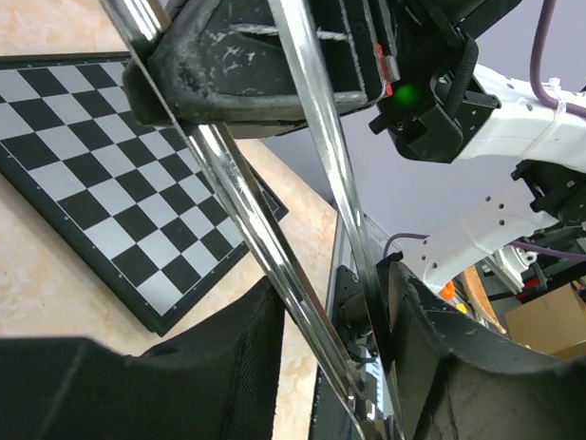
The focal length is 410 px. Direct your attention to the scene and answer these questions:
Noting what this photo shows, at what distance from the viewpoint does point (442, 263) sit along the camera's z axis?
51.7 cm

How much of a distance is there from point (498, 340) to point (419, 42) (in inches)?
8.50

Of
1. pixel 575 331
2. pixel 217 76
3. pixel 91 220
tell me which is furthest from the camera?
pixel 575 331

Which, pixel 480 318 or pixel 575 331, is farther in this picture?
pixel 575 331

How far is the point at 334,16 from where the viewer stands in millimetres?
145

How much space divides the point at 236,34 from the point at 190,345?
0.083 metres

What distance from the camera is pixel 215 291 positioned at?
1.645ft

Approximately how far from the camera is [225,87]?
0.109 m

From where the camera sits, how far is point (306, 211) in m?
0.747

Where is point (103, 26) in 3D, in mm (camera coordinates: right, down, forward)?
(-272, -280, 622)

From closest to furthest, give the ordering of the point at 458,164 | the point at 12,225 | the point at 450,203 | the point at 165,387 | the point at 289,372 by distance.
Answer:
1. the point at 165,387
2. the point at 12,225
3. the point at 289,372
4. the point at 458,164
5. the point at 450,203

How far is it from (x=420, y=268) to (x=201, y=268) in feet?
0.915

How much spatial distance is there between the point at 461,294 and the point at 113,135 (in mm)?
911

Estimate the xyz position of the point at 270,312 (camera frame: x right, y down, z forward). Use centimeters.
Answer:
(-0.5, 2.2, 10.2)

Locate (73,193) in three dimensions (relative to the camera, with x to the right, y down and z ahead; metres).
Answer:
(-0.209, -0.026, 0.419)

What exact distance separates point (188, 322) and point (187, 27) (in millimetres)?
390

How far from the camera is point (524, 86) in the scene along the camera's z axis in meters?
0.316

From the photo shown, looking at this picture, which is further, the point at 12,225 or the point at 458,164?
the point at 458,164

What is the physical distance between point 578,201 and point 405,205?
502mm

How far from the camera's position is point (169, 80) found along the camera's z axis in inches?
3.84

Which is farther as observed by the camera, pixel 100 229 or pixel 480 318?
pixel 480 318

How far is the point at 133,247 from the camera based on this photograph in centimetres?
43.3

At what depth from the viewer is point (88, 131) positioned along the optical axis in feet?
1.551
